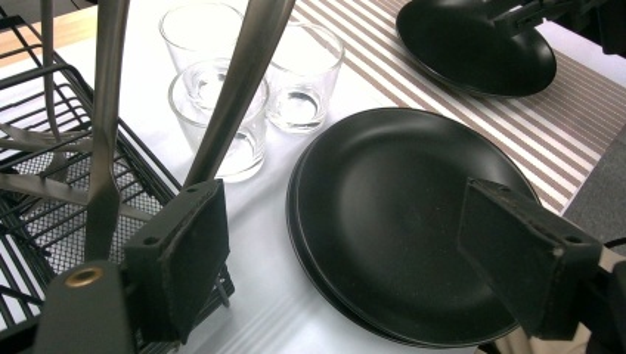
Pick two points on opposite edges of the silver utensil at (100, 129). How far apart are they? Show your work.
Real span ≈ 1.2 cm
Endpoints: (91, 129), (116, 131)
Span in the image = √((116 − 91)² + (131 − 129)²) = 25 px
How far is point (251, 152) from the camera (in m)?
0.27
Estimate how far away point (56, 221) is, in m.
0.25
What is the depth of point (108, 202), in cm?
17.3
